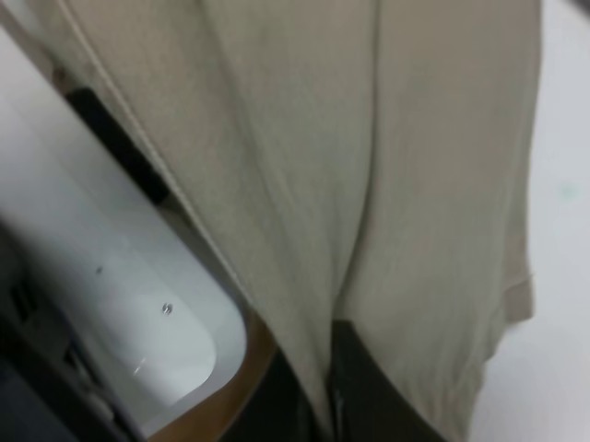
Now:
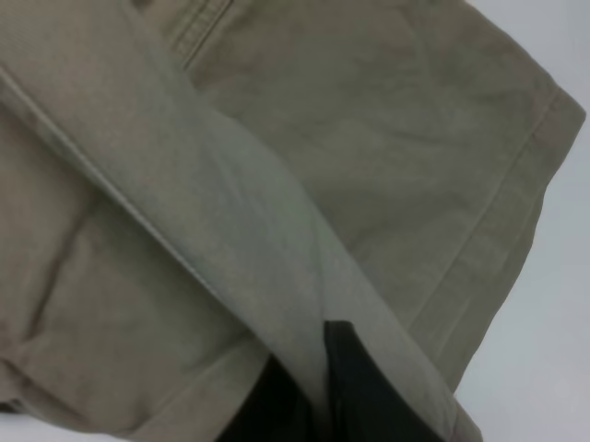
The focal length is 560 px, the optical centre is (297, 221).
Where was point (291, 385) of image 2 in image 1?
on the gripper
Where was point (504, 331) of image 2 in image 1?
out of view
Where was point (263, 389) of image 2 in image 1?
on the gripper
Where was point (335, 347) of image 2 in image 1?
on the gripper
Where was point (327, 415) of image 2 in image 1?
on the gripper
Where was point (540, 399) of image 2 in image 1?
out of view
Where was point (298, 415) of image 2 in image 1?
on the gripper
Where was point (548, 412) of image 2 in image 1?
out of view
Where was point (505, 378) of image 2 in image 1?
out of view
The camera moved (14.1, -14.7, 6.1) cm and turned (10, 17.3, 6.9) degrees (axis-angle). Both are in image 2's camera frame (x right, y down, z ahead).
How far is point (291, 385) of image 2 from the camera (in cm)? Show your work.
Match in image 1: it moves with the camera, so can't triangulate
Depth ≈ 8.8 cm
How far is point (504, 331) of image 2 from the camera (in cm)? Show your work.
Match in image 1: out of view, so can't triangulate
Depth ≈ 30.7 cm
